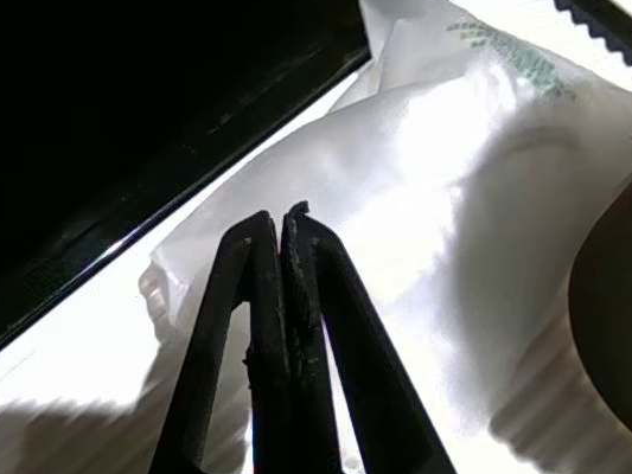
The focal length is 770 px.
<question>Distance from the white packet at column 463, row 185 to pixel column 167, row 298 in metres? Just the number.</question>
<answer>0.059</answer>
<question>Work out how far pixel column 422, row 205 is from the camera's viewpoint. In metres, please. Just the number.</question>
<answer>0.144</answer>
<question>Camera distance of pixel column 236, row 210 in metres? Just the number.</question>
<answer>0.143</answer>
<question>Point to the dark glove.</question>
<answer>Not visible</answer>
